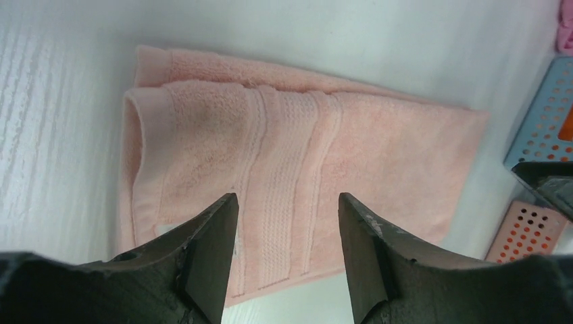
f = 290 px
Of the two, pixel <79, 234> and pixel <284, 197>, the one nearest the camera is pixel <79, 234>.
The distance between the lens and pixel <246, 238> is 22 cm.
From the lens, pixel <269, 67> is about 20 cm away.
